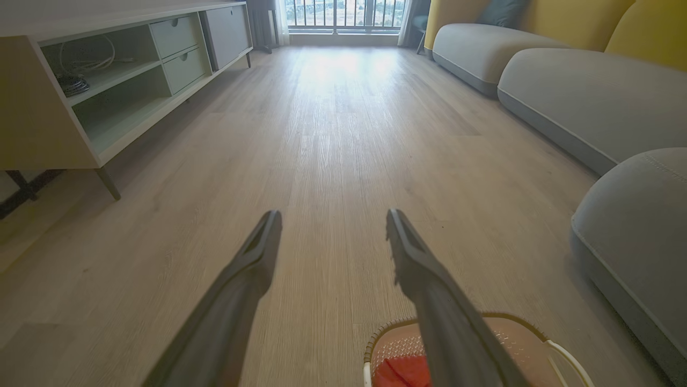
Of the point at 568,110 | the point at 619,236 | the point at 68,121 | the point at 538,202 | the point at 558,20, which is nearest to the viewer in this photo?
the point at 619,236

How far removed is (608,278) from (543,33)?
1.96 meters

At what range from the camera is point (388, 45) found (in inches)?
129.31

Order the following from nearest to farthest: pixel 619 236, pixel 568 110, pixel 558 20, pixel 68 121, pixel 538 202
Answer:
pixel 619 236
pixel 68 121
pixel 538 202
pixel 568 110
pixel 558 20

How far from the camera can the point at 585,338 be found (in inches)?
20.92

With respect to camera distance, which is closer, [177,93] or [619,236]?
[619,236]

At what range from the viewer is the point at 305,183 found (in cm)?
98.5

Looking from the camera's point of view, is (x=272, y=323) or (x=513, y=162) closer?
(x=272, y=323)

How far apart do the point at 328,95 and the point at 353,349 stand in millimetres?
1567

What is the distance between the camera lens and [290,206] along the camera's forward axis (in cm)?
87.9

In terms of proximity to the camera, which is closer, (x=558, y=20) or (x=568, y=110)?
(x=568, y=110)

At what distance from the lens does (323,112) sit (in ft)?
5.05

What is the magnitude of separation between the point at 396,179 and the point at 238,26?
1772 millimetres

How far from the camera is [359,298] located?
61.8 centimetres

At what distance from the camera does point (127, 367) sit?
1.634 feet

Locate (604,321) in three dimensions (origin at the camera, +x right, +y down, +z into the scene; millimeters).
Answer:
(594, 304, 559)

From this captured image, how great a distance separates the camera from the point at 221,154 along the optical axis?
3.764 feet

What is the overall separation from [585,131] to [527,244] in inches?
25.14

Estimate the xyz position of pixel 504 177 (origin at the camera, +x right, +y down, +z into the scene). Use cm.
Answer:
(63.7, -3.7, 101.2)

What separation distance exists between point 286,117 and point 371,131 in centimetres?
49.2

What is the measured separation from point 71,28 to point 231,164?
0.61 m

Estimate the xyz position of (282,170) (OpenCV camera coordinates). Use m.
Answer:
(-0.233, -0.063, 1.050)

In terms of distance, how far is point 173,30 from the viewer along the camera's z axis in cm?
116.4
